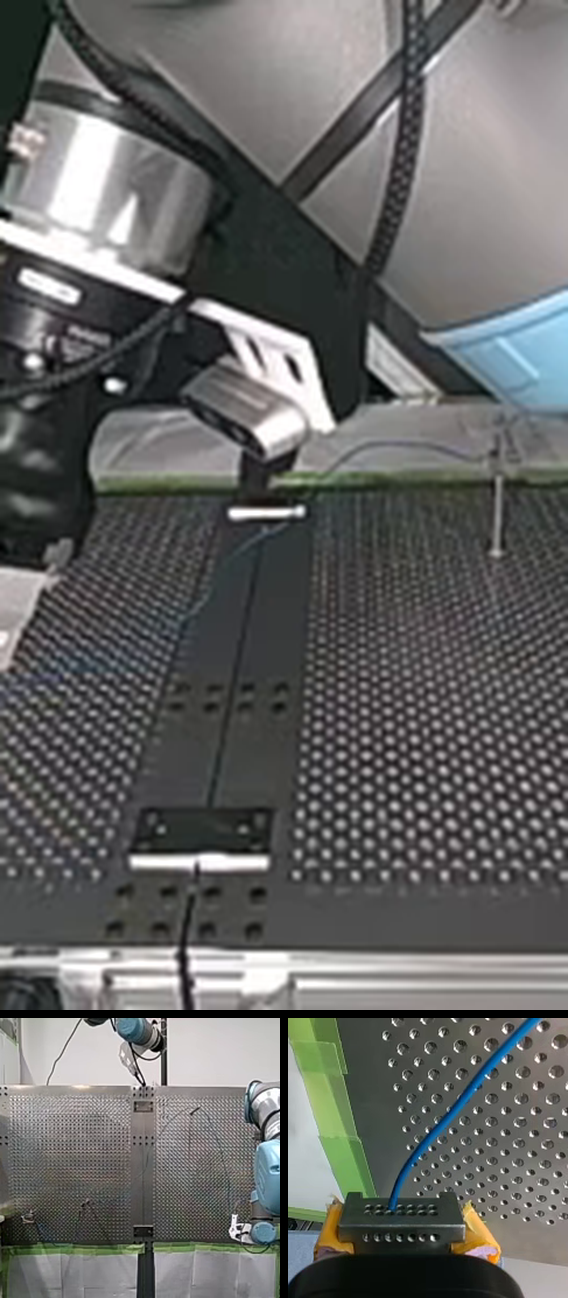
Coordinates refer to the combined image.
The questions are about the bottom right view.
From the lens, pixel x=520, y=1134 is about 0.277 m away.
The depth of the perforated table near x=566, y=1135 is 0.271 m.
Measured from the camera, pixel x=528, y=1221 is 0.342 m away.
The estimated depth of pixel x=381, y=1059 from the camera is 0.260 m.
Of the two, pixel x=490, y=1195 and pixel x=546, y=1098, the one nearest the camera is pixel x=546, y=1098.
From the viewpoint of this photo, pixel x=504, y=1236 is 0.367 m away.
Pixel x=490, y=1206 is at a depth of 0.345 m.
